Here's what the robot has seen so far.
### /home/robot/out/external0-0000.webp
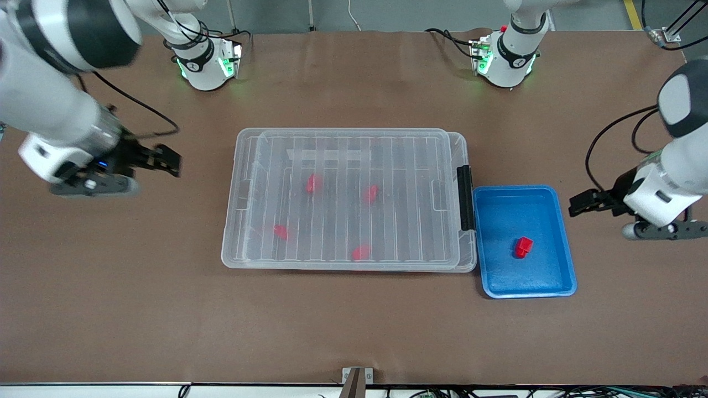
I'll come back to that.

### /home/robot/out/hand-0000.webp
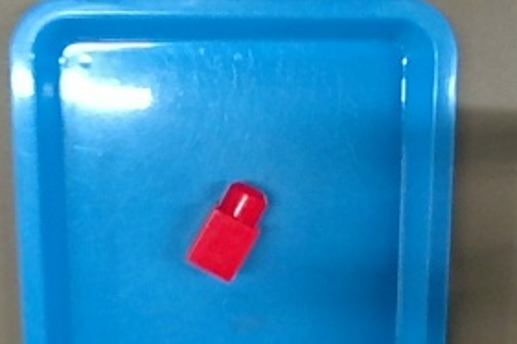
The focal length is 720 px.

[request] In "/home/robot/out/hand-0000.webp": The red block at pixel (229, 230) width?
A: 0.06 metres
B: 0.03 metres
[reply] B
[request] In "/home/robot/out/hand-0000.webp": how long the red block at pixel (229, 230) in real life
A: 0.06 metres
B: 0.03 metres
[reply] A
